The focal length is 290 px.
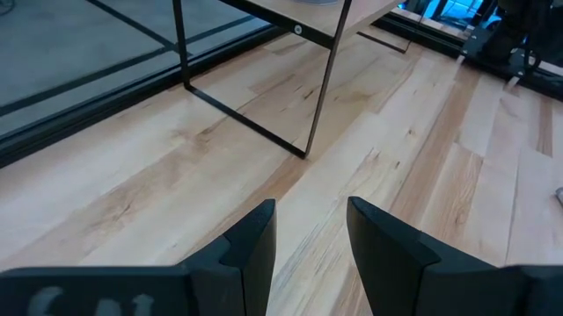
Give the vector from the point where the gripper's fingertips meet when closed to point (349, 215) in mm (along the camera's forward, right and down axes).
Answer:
(-7, 13, 0)

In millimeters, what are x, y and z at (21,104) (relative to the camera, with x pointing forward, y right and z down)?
(1479, -1377, -296)

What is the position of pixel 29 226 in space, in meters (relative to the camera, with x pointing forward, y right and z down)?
(0.241, -0.218, 0.056)

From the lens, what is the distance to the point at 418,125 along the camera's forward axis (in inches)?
16.64

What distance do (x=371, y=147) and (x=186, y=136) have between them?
0.235 metres

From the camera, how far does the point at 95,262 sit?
230 millimetres

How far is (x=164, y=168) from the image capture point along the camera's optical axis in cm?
30.4

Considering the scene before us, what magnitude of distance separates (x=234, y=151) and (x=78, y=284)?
302 millimetres

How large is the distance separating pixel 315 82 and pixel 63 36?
7.561ft

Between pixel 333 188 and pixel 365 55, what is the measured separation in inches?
13.68

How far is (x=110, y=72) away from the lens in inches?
69.65

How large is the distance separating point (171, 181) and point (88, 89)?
5.698 feet

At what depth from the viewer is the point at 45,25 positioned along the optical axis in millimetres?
2021

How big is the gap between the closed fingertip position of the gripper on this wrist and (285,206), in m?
0.186

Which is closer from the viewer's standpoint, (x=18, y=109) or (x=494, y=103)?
(x=494, y=103)

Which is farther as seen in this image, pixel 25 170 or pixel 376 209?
pixel 25 170

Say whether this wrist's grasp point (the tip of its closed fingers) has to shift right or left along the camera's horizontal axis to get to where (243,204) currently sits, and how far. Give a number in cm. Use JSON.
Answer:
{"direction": "left", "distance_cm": 5.1}

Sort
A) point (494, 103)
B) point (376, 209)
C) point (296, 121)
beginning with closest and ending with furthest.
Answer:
point (376, 209) < point (296, 121) < point (494, 103)

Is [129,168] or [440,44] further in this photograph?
[440,44]

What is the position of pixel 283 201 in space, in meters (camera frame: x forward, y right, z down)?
(0.298, 0.000, 0.042)

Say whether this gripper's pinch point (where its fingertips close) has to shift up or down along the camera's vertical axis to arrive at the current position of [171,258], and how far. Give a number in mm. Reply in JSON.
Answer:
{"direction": "down", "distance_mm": 64}

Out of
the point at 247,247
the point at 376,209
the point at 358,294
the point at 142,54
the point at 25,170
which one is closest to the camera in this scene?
the point at 247,247

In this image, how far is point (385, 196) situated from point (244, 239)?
0.282 metres

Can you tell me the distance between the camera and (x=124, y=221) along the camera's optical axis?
0.257 m

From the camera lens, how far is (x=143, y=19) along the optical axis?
229.4cm

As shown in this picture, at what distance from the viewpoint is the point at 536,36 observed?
0.521m

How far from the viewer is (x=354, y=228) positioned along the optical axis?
0.312 feet
